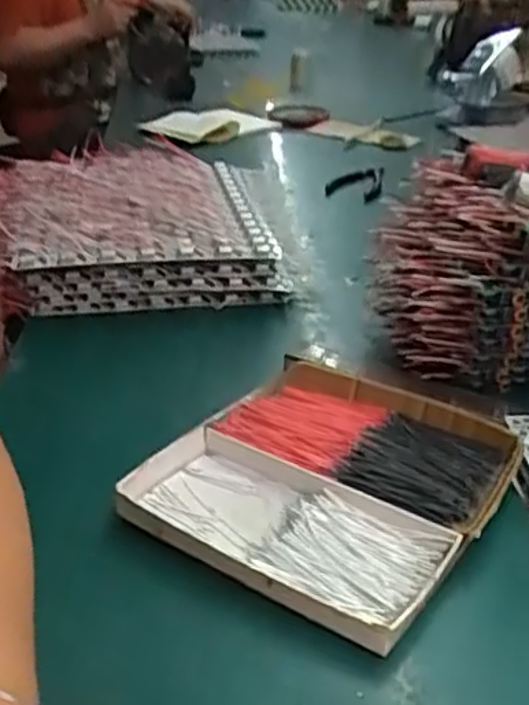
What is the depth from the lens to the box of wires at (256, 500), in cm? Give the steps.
Edge pixels: (125, 474), (412, 623)
True size across the line of sight ≈ 21.0 cm
Size in the image = sqrt((412 - 125)^2 + (623 - 474)^2) = 323 px
Focal length ≈ 780 px
Distance = focal length * true size / size in the image = 780 * 21.0 / 323 = 50.7 cm
